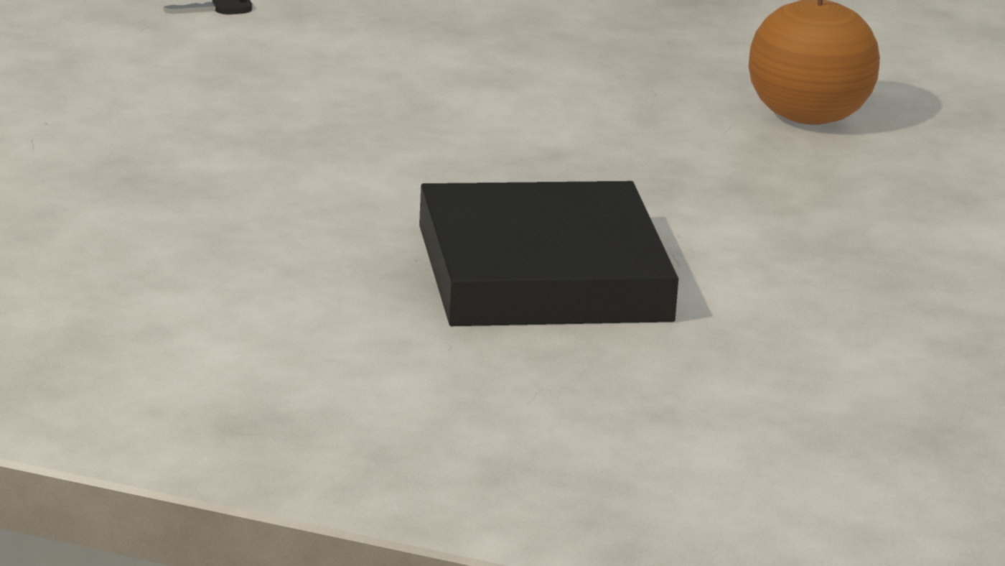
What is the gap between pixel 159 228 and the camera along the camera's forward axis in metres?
1.320

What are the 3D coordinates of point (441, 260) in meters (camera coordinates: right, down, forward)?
(-0.026, -0.009, 1.266)

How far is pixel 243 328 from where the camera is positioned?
4.051 feet

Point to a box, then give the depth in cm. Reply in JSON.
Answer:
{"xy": [546, 253], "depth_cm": 126.5}

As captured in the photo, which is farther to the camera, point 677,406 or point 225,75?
point 225,75

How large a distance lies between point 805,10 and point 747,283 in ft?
0.658

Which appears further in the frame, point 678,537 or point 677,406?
point 677,406

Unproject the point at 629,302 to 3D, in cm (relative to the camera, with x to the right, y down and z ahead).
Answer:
(5.2, 0.8, 125.3)

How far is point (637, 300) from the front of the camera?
4.110ft

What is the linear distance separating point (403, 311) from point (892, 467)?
22.3cm

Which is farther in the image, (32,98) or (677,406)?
(32,98)

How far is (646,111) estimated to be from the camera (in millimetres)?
1473

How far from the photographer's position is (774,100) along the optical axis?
1.450 metres

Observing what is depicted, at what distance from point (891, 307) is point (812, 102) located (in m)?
0.184

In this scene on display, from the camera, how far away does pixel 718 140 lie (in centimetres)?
144.4

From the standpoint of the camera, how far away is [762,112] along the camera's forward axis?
148.0 centimetres

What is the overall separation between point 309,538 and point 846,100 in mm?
457

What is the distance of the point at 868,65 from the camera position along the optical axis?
4.738 ft
